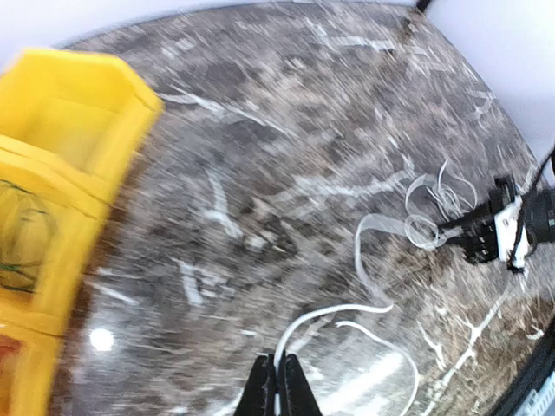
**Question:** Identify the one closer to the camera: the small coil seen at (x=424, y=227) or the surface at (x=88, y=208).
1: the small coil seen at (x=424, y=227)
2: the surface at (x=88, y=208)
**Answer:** 2

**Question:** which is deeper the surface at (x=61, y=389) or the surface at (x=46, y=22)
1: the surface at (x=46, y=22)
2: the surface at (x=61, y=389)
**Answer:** 1

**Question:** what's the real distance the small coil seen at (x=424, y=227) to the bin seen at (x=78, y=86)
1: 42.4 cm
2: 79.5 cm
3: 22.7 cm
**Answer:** 1

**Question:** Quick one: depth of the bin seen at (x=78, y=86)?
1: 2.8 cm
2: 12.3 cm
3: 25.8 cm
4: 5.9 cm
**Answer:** 3

